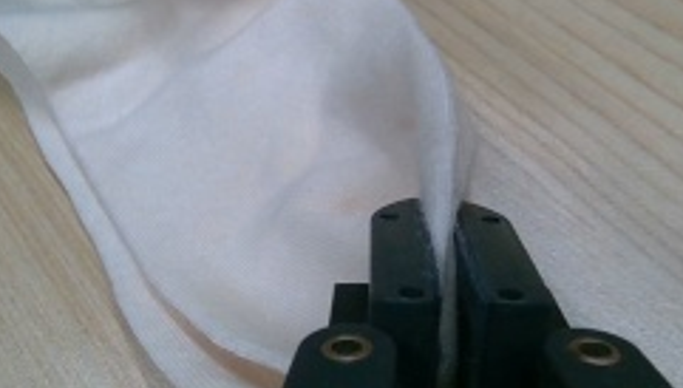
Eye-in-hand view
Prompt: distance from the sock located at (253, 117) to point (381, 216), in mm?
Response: That's roughly 53 mm.

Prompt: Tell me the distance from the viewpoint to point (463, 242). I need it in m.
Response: Somewhere near 0.089 m.

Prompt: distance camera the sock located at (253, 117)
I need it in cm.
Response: Somewhere near 13.6 cm.

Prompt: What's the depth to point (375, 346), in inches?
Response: Approximately 2.7 in.

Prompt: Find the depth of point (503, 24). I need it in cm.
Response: Close to 15.5 cm.

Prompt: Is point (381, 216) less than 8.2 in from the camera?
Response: Yep

